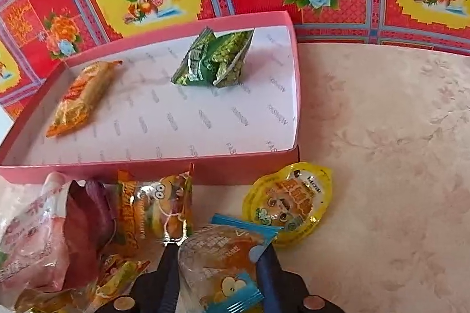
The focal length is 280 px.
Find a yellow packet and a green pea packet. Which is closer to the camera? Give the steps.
Yellow packet: at (291, 199), depth ≈ 13.3 cm
Green pea packet: at (214, 58), depth ≈ 20.3 cm
Comparison: 13.3 < 20.3
Closer to the camera: yellow packet
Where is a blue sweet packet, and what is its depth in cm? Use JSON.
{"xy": [216, 260], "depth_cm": 10.8}
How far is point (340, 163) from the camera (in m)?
0.159
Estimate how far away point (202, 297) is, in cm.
10.0
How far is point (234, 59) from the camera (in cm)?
19.8
